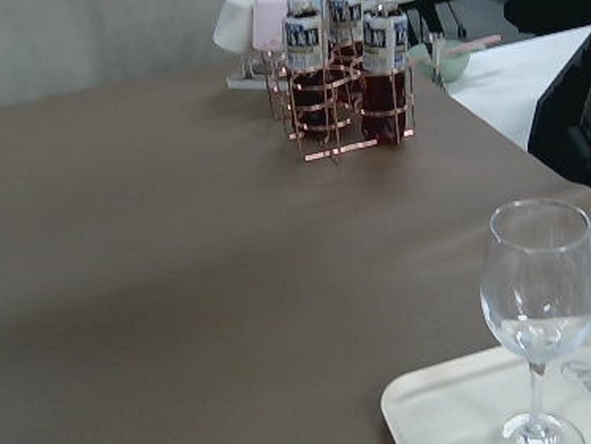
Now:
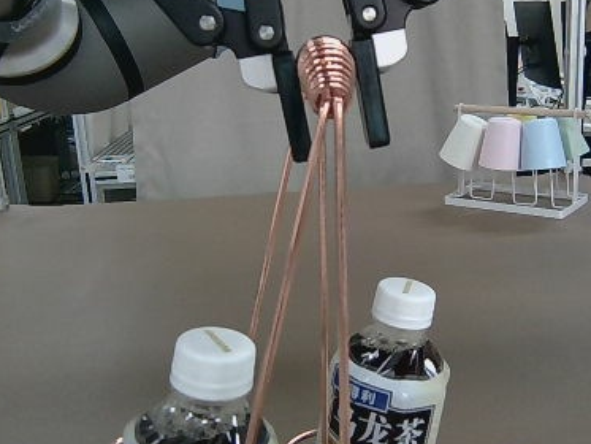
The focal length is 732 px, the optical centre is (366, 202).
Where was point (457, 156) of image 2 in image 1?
[230, 39]
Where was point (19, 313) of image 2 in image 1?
out of view
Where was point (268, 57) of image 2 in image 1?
out of view
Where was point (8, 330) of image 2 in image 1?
out of view
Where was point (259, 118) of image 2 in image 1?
out of view
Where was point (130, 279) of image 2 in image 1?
out of view
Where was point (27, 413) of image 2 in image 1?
out of view
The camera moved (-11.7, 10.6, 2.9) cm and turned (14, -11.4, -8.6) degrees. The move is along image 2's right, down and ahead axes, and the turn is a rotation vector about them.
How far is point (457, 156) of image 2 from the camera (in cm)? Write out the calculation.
Match in image 1: (230, 39)
Lens distortion: small
With the camera's turn undone = (230, 39) rotated by (-14, 11.4, 8.6) degrees = (391, 214)
Shift in x = 391 - 457 = -66 px
Pixels from centre = 391 - 366 = 25 px
Depth = (focal length · move right - pixels from centre · move ahead) / shift = (732 · (-11.7) - 25 · 2.9) / (-66) = (-8564.4 - 72.5) / (-66) = -8636.9 / (-66) = 130.9 cm
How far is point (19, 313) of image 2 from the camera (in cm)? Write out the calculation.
Match in image 1: out of view, so can't triangulate
Depth by eye ≈ 91.9 cm
